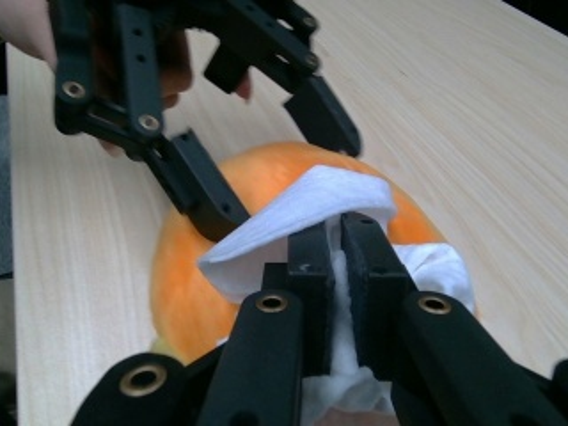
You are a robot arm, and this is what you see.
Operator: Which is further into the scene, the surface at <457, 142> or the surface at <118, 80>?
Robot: The surface at <457, 142>.
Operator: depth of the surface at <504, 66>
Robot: 40.1 centimeters.
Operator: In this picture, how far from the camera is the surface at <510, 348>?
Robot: 20.0 centimeters.
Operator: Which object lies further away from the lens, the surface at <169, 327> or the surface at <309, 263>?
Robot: The surface at <169, 327>.
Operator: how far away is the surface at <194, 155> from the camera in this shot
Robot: 11.2 centimeters.
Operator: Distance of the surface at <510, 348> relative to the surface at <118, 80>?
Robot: 22.2 centimeters.
